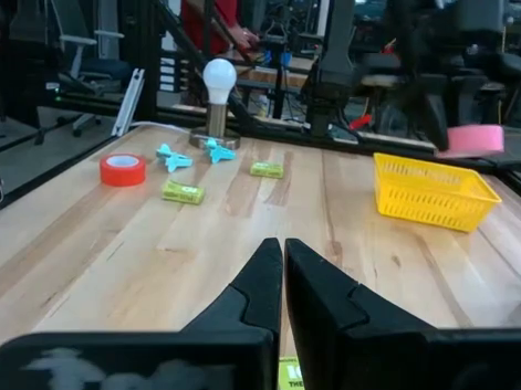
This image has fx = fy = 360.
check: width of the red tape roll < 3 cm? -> no
